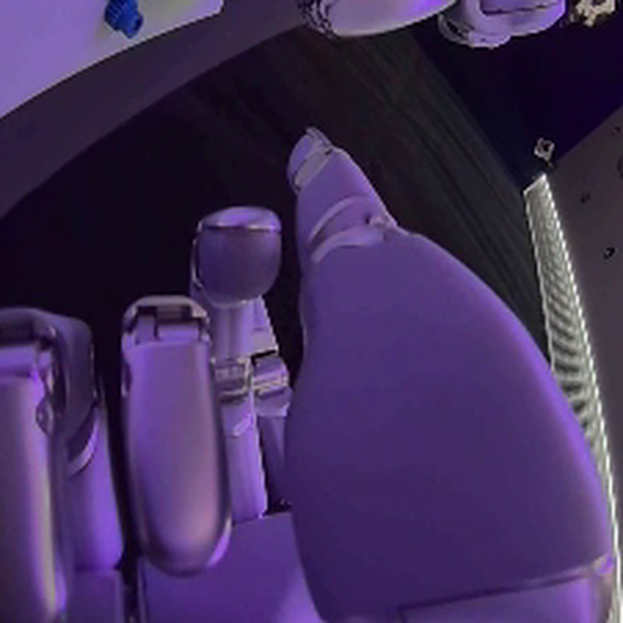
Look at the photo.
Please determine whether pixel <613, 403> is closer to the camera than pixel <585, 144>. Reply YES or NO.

YES

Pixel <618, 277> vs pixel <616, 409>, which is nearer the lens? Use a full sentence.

For pixel <618, 277> versus pixel <616, 409>, closer to the camera is pixel <616, 409>.

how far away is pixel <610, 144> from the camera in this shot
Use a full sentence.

Measured from the camera, pixel <610, 144> is 197 cm away.

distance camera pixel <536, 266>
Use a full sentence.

The estimated depth of pixel <536, 266> from the camera is 224 cm.

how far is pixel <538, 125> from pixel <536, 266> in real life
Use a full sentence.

Between pixel <536, 266> and pixel <538, 125>, the distance is 85 cm.

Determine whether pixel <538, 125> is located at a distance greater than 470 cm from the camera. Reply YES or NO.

NO

